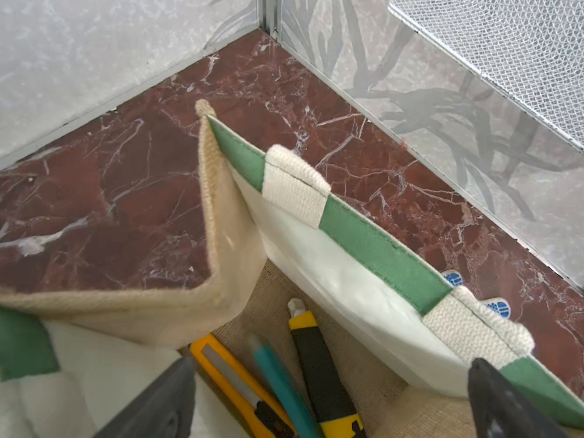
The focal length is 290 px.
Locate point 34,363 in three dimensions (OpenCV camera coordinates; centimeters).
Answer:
(-9.8, 5.2, 13.2)

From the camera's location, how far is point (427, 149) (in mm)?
499

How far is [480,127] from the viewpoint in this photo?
0.40m

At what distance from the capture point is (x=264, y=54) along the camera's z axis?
514 millimetres

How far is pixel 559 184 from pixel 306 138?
37.5cm

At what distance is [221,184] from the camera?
176mm

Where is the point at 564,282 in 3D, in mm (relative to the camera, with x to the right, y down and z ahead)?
(409, 90, 390)

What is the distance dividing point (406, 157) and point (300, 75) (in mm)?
224

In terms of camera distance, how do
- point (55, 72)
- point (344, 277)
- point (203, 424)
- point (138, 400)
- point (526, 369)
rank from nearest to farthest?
point (138, 400), point (526, 369), point (344, 277), point (203, 424), point (55, 72)

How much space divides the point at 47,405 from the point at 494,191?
0.55m

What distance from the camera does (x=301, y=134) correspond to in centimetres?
45.7

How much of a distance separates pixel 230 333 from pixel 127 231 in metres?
0.17

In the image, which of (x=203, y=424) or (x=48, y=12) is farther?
(x=48, y=12)

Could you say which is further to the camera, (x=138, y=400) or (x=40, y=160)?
(x=40, y=160)

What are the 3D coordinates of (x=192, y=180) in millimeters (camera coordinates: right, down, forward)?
(-127, -49, 413)

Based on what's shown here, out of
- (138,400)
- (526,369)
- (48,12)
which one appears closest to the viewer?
(138,400)

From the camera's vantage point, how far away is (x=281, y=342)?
0.34 metres

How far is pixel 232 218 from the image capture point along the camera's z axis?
19.5 cm

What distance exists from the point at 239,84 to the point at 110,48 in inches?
6.66

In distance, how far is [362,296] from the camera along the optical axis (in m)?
0.18

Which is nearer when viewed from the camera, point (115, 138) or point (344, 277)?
point (344, 277)

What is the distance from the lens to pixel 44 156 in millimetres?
411
